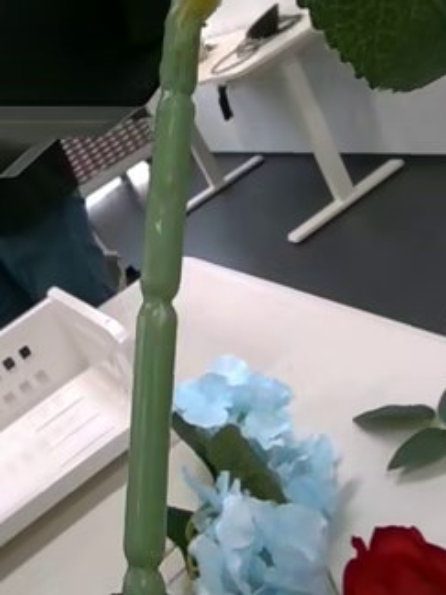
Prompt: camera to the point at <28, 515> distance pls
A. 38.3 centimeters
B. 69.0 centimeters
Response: B. 69.0 centimeters

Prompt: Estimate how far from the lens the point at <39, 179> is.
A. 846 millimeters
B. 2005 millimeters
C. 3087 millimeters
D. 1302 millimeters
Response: D. 1302 millimeters

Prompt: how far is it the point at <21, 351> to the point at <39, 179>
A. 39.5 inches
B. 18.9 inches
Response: B. 18.9 inches

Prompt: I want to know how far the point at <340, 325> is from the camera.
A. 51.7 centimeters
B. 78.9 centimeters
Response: B. 78.9 centimeters

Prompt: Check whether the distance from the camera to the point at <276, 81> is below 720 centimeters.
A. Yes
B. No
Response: A. Yes

